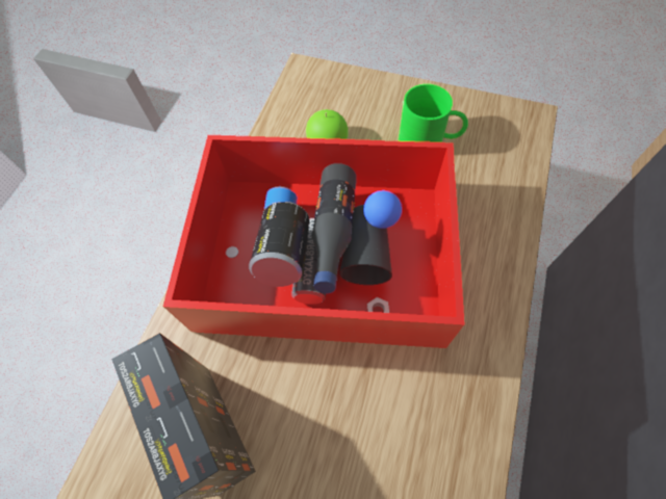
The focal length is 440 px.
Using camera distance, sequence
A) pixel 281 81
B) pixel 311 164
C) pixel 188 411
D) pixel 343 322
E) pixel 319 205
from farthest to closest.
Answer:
pixel 281 81 > pixel 311 164 > pixel 319 205 > pixel 343 322 > pixel 188 411

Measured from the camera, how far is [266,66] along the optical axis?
1916 mm

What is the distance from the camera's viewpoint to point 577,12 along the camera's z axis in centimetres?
200.5

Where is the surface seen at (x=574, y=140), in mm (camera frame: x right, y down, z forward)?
(918, -413, 1674)

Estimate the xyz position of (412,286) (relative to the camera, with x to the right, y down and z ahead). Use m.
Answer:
(0.130, 0.060, 0.719)

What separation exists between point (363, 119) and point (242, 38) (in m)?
1.391

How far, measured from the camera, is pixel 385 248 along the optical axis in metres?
0.680

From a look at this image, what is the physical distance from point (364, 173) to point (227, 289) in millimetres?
308

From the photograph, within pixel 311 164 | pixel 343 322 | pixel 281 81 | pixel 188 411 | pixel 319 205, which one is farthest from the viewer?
pixel 281 81

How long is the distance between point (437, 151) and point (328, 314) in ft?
1.069

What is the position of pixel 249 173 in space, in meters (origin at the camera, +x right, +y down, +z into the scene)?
(-0.152, -0.139, 0.799)

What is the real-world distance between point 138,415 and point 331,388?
0.918 feet

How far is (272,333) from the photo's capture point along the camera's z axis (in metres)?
0.670

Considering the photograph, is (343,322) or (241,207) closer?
(343,322)

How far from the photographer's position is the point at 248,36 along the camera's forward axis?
2007 millimetres

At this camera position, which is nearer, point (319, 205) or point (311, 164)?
point (319, 205)

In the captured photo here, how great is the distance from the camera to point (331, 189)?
694 mm

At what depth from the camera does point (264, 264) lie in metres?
0.601

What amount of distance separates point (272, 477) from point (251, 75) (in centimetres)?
169.2

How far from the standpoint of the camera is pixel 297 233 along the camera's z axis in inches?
24.65

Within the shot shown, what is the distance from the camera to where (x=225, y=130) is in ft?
5.763

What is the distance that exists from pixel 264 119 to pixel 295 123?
0.064 metres

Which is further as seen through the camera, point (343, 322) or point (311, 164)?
point (311, 164)
